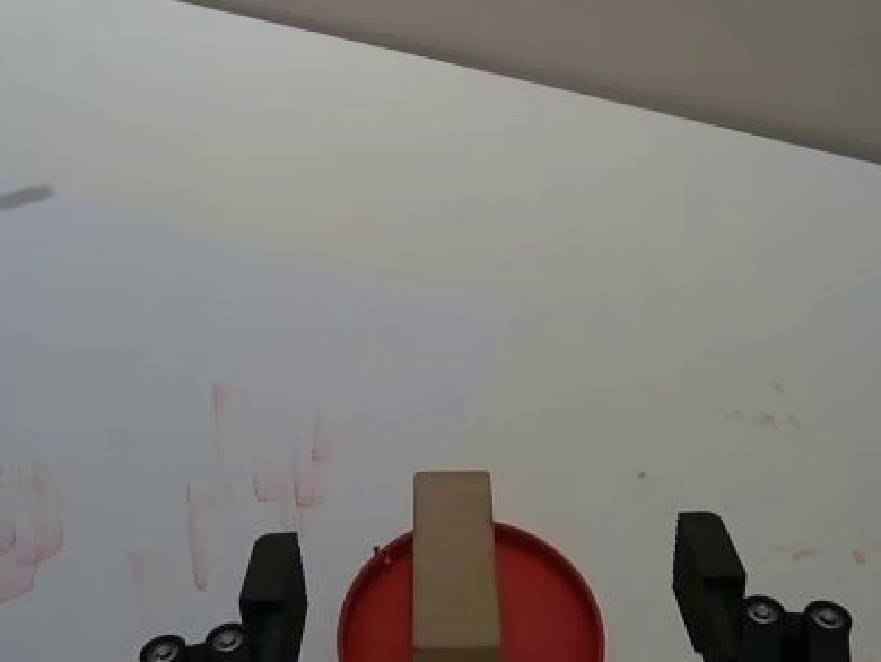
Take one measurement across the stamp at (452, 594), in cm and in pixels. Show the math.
Real size ≈ 1.8 cm
Edge pixels: (412, 594), (498, 594)
Size in the image = 498 − 412 = 86 px
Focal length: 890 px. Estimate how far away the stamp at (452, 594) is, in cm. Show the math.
Depth = focal length × real size / size in the image = 890 × 1.8 / 86 = 18.6 cm
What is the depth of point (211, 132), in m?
0.398
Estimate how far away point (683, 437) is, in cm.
28.1
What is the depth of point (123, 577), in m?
0.234
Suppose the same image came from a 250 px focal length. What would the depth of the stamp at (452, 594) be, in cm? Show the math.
Depth = focal length × real size / size in the image = 250 × 1.8 / 86 = 5.2 cm
